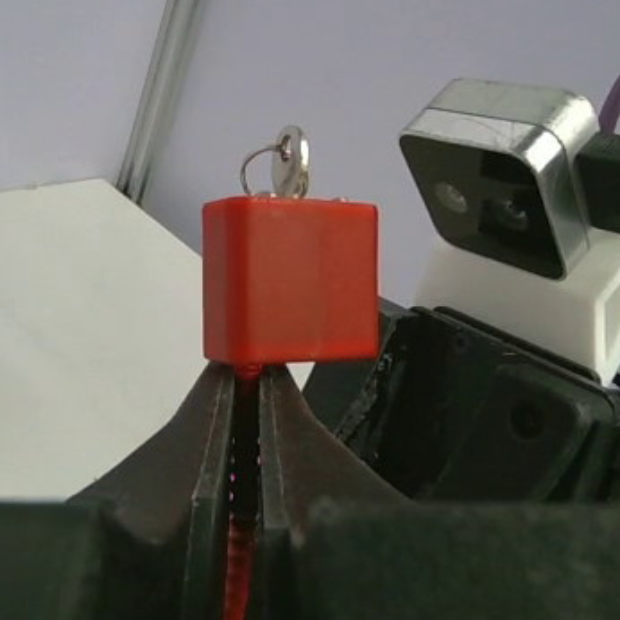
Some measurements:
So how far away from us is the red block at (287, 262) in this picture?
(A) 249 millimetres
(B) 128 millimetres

(B)

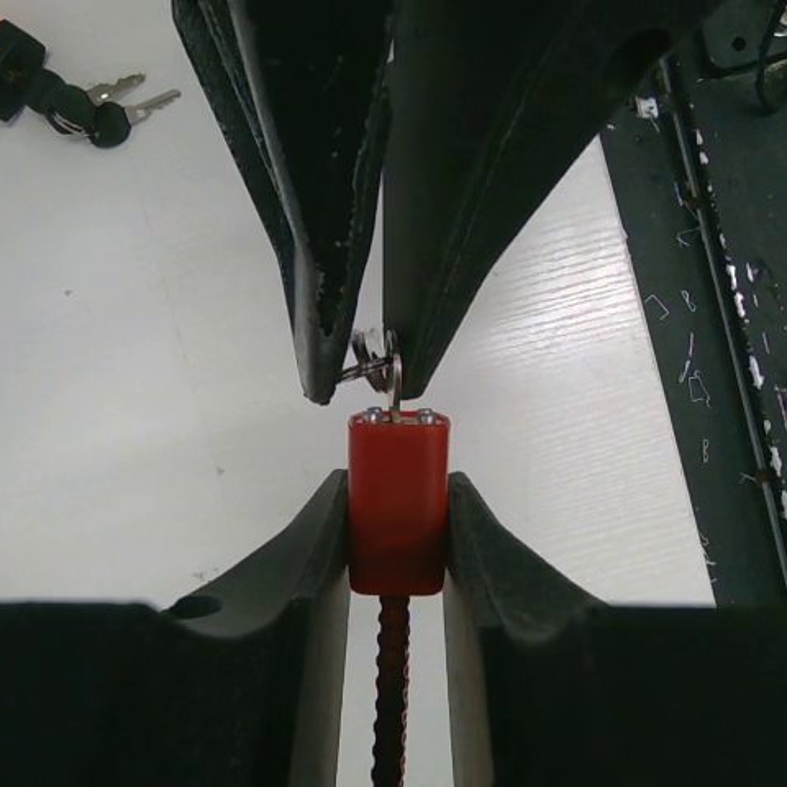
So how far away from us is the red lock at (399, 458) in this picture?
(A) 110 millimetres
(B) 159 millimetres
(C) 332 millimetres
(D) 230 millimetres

(A)

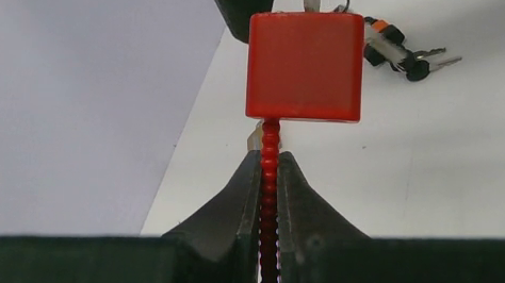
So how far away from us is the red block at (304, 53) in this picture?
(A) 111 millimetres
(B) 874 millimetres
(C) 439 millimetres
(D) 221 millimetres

(A)

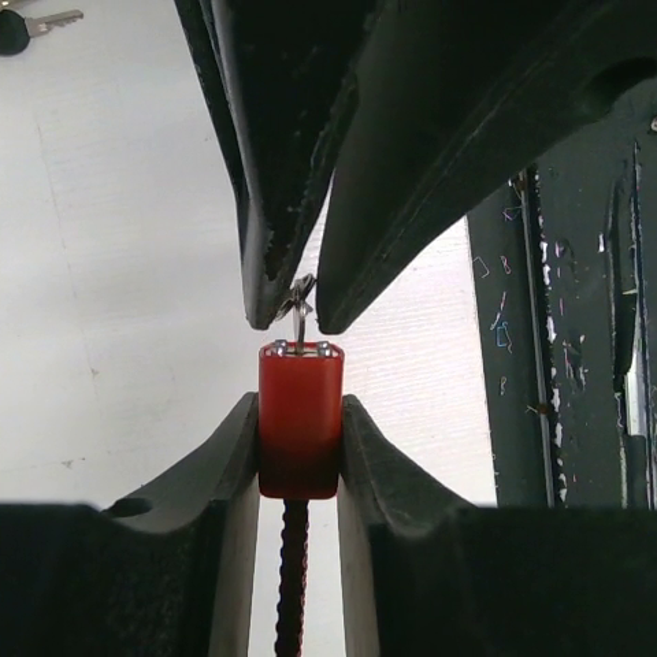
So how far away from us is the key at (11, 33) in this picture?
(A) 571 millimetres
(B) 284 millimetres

(B)

